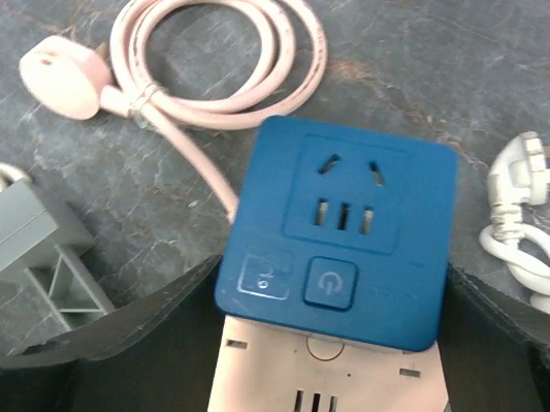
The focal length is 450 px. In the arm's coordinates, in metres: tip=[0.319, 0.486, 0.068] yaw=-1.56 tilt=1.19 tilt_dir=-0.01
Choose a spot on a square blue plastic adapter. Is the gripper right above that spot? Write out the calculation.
Square blue plastic adapter: at (342, 222)
Going straight down, the gripper lands at: (328, 263)
Gap right in the picture ≈ 0.004 m
Gap up in the picture ≈ 0.006 m
Picture right, in the arm's axes = (cos(yaw), sin(yaw)) = (cos(-1.56), sin(-1.56)) = (0.011, -1.000)
Picture up, in the arm's axes = (-sin(yaw), cos(yaw)) = (1.000, 0.011)
Move = gap right * picture right + gap up * picture up = 0.004 * (0.011, -1.000) + 0.006 * (1.000, 0.011) = (0.006, -0.004) m
New position = tip + move = (0.319, 0.486) + (0.006, -0.004) = (0.325, 0.482) m
Distance to move = sqrt(0.006^2 + (-0.004)^2) = 0.007 m
Lined up (within 0.02 m)? 0.007 < 0.02, so yes
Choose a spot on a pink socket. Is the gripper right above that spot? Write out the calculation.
Pink socket: at (311, 408)
Going straight down, the gripper lands at: (328, 263)
Gap right in the picture ≈ -0.006 m
Gap up in the picture ≈ -0.048 m
Picture right, in the arm's axes = (cos(yaw), sin(yaw)) = (cos(-1.56), sin(-1.56)) = (0.011, -1.000)
Picture up, in the arm's axes = (-sin(yaw), cos(yaw)) = (1.000, 0.011)
Move = gap right * picture right + gap up * picture up = -0.006 * (0.011, -1.000) + (-0.048) * (1.000, 0.011) = (-0.048, 0.005) m
New position = tip + move = (0.319, 0.486) + (-0.048, 0.005) = (0.271, 0.491) m
Distance to move = sqrt((-0.048)^2 + 0.005^2) = 0.048 m
Lined up (within 0.02 m)? 0.048 >= 0.02, so no
